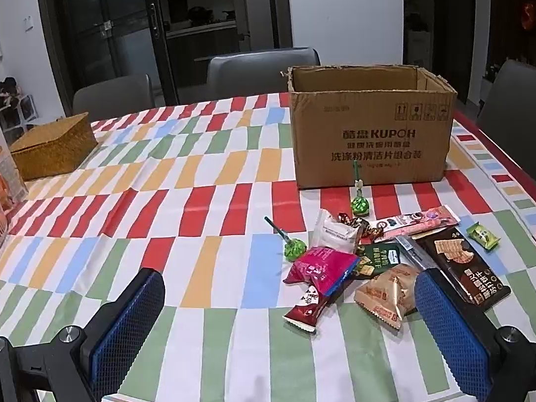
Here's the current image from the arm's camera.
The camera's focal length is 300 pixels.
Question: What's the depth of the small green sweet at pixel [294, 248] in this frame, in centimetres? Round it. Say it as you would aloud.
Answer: thirty-three centimetres

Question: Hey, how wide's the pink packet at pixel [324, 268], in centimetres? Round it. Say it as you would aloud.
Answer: five centimetres

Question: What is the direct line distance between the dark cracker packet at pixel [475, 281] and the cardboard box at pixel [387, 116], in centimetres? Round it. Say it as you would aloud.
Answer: twenty-three centimetres

